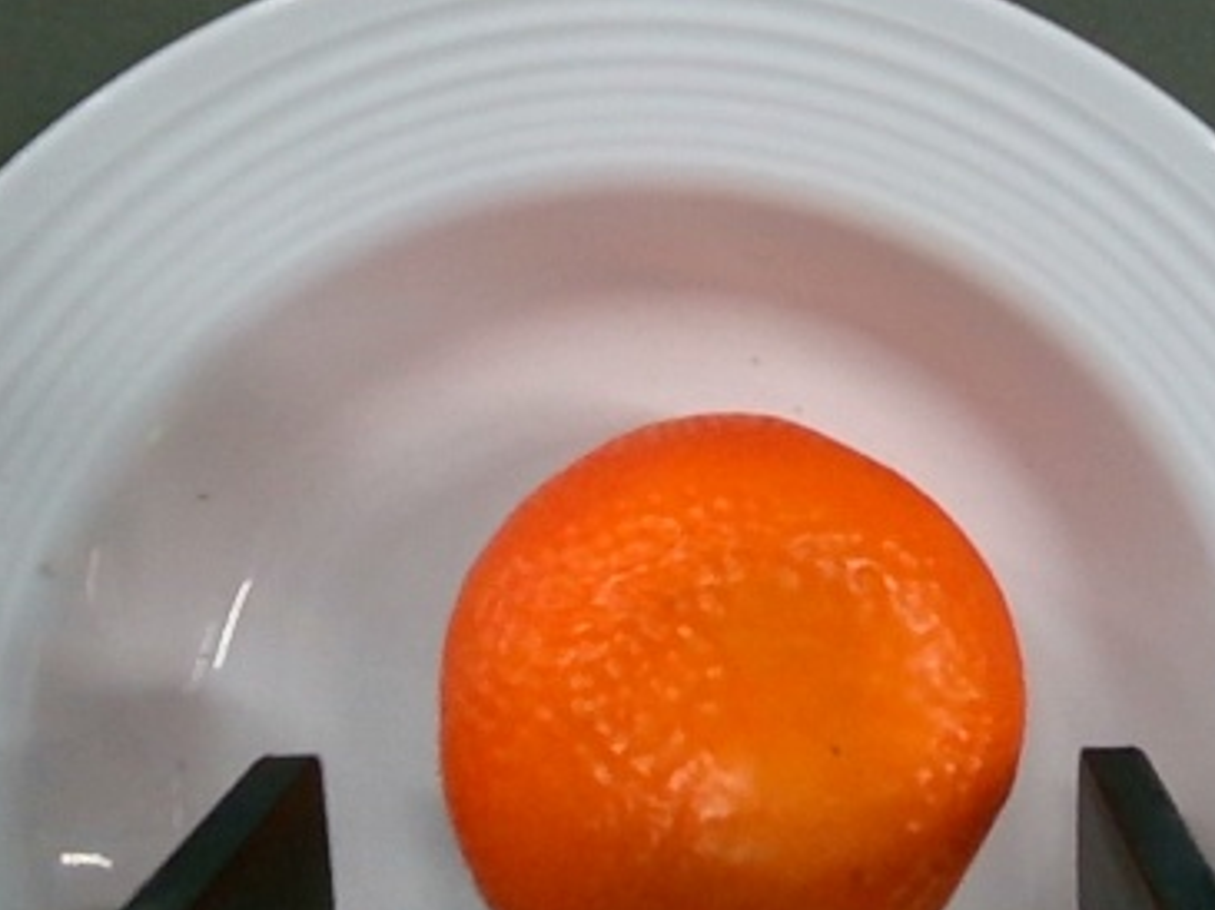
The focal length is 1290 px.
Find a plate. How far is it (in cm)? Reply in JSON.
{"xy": [151, 483], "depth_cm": 16.4}
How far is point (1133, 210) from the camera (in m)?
0.16
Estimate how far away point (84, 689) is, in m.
0.17
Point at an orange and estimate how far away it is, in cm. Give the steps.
Position in the image: (731, 669)
Opposite edges: (468, 574), (967, 859)
Span in the image = sqrt((967 - 468)^2 + (859 - 574)^2) = 575 px
Physical span: about 6.1 cm
Distance from the camera = focal length * physical span / span in the image = 1290 * 6.1 / 575 = 13.7 cm
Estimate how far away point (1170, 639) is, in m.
0.17
